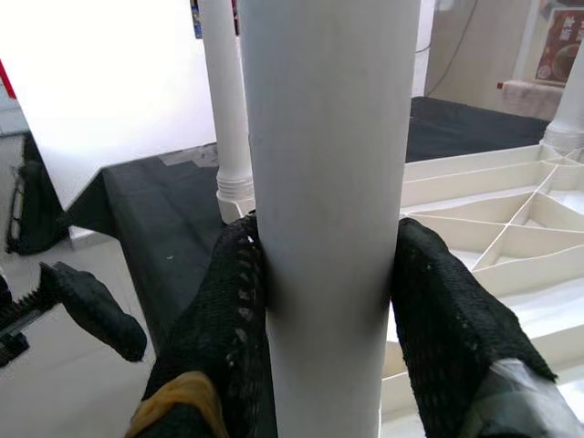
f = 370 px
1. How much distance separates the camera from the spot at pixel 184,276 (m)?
0.341
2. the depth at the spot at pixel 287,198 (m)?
0.072
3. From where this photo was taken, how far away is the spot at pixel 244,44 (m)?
0.067
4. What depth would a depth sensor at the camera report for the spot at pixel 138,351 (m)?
0.171
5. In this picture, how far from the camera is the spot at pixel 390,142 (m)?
0.069
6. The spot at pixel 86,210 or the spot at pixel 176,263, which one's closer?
spot at pixel 176,263
